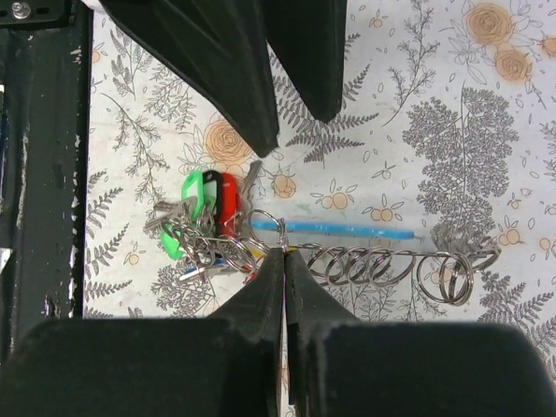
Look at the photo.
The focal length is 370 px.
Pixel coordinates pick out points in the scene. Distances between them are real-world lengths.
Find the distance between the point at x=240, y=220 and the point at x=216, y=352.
Roughly 24.2 cm.

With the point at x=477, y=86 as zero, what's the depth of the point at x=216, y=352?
About -25.7 cm.

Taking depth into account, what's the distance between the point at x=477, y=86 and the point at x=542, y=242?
Approximately 13.1 cm.

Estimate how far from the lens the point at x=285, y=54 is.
It's 15.2 cm away.

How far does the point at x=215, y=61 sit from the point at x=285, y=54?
That's roughly 4.1 cm.

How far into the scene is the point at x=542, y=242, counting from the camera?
Its depth is about 26.5 cm.

